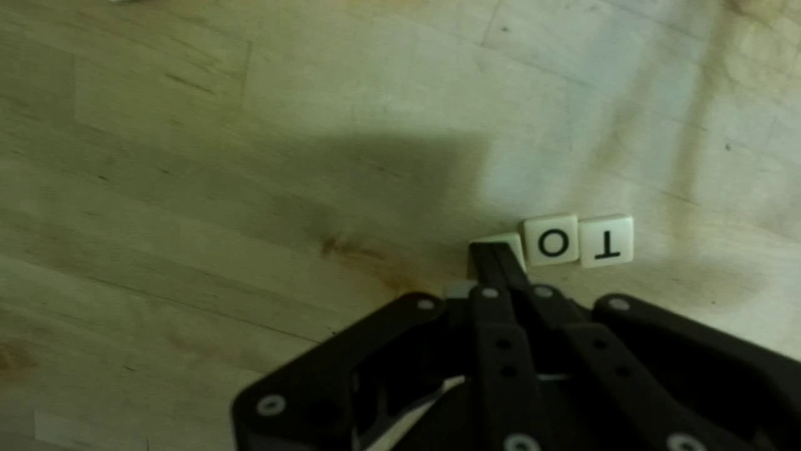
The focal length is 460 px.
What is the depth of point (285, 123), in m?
0.158
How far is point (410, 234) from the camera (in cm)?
17.4
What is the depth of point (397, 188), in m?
0.166
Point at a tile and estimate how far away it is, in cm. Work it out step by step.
Pixel: (607, 230)
Endpoints: (580, 242), (632, 239)
Size in the image = sqrt((632 - 580)**2 + (242 - 239)**2) = 52 px
Actual size ~ 1.9 cm
Distance = focal length * actual size / size in the image = 460 * 1.9 / 52 = 16.8 cm
